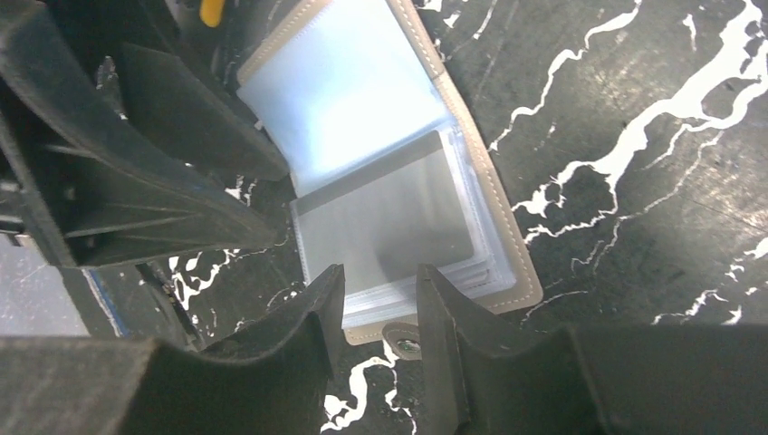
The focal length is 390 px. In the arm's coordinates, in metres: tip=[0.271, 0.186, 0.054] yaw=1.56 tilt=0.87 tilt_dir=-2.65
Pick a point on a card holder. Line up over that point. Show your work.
Card holder: at (348, 91)
Spot straight below the gripper: (408, 258)
Offset right in the picture ≈ -0.031 m
Offset up in the picture ≈ 0.074 m
Picture right, in the arm's axes = (cos(yaw), sin(yaw)) = (cos(1.56), sin(1.56)) = (0.011, 1.000)
Picture up, in the arm's axes = (-sin(yaw), cos(yaw)) = (-1.000, 0.011)
Move = offset right × picture right + offset up × picture up = -0.031 × (0.011, 1.000) + 0.074 × (-1.000, 0.011) = (-0.074, -0.030) m
New position = tip + move = (0.271, 0.186) + (-0.074, -0.030) = (0.197, 0.156) m
Distance to move = √((-0.074)² + (-0.030)²) = 0.080 m
Lined up before the move (within 0.02 m)? 0.080 ≥ 0.02, so no
